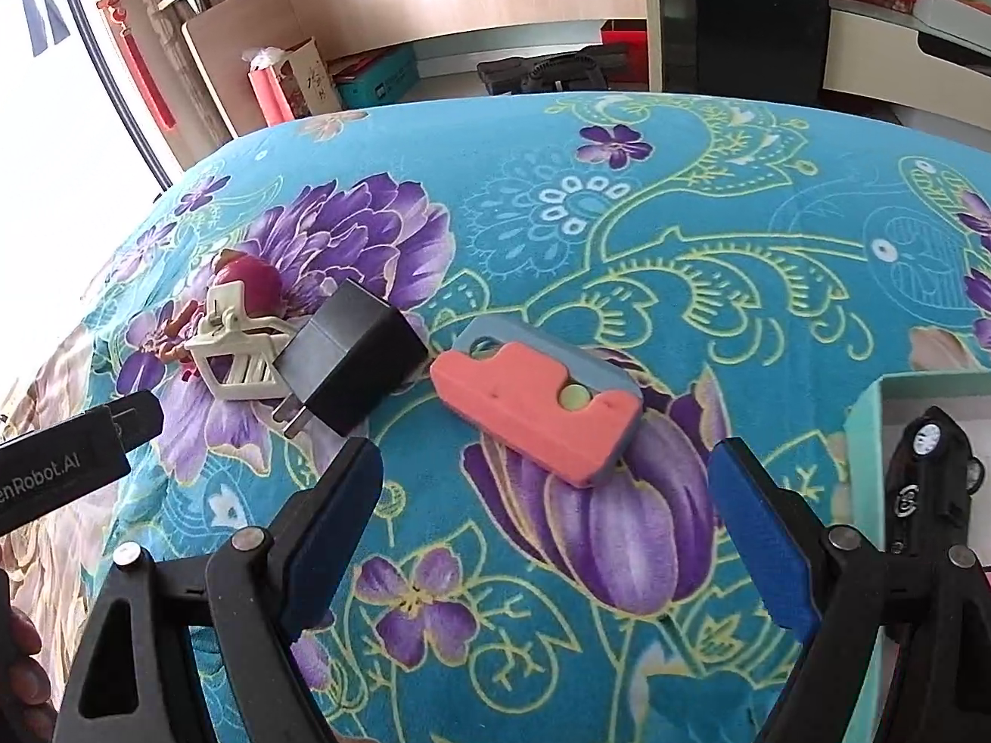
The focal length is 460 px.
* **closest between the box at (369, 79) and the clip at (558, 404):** the clip
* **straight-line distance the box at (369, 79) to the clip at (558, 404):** 150cm
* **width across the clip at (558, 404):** 4cm
